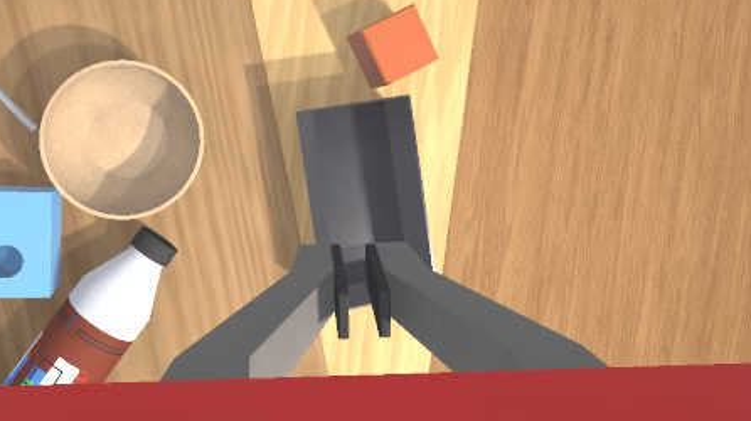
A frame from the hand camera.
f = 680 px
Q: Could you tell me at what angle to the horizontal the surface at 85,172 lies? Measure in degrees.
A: 51
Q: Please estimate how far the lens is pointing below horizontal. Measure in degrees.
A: 72
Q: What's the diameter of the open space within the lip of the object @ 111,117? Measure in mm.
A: 99
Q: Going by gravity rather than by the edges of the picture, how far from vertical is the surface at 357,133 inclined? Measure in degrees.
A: 90
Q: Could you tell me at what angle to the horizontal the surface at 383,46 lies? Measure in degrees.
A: 1
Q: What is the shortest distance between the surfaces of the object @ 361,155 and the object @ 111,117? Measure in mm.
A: 72
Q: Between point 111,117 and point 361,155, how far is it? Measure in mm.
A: 186
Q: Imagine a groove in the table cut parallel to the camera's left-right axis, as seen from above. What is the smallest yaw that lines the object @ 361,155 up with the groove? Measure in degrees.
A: 82
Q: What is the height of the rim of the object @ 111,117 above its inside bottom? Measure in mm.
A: 43
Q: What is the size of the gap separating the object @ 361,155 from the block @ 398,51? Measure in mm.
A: 8
